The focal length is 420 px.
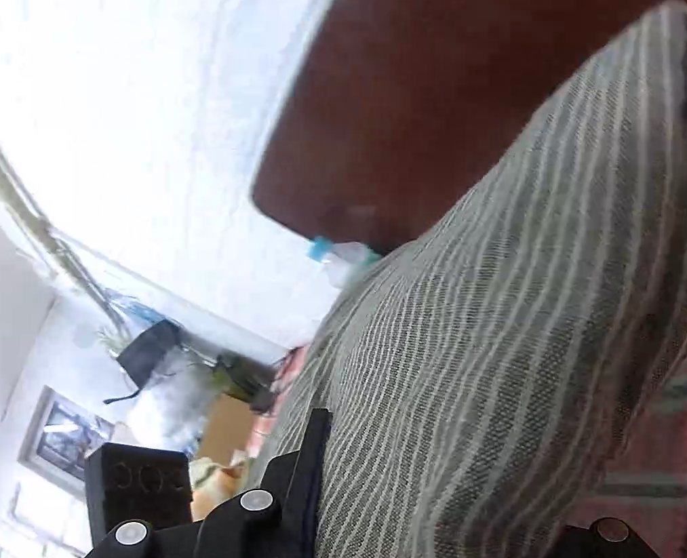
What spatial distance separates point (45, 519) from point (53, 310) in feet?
4.21

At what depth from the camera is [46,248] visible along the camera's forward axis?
106.8cm

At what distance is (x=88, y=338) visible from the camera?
215.8 centimetres

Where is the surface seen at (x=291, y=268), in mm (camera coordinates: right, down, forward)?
(-88, -18, 697)

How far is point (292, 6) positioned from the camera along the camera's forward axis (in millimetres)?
280

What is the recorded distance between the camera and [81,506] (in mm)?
1808

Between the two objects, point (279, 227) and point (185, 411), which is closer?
point (279, 227)

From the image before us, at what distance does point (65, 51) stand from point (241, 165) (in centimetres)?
30.1

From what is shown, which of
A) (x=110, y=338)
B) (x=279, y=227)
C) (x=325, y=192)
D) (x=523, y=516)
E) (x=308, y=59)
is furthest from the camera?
(x=110, y=338)

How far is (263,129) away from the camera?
42.6 cm

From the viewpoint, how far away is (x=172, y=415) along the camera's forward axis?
4.490 feet

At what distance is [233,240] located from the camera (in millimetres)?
689

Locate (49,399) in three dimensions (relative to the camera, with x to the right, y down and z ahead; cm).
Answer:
(-177.8, 67.8, 196.6)

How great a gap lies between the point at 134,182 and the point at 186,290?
45.0 centimetres

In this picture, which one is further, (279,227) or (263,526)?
(279,227)

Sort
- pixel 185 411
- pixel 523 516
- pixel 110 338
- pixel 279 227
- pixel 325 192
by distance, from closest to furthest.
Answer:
1. pixel 523 516
2. pixel 325 192
3. pixel 279 227
4. pixel 185 411
5. pixel 110 338

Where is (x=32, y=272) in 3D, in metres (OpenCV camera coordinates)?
(-1.744, -0.069, 1.853)

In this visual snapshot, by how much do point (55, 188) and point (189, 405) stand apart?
0.91 meters

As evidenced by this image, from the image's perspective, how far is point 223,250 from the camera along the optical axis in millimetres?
734

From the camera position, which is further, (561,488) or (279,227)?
(279,227)

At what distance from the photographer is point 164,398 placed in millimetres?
1376

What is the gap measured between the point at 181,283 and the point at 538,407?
1042mm

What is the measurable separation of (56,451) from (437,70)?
2.68 meters
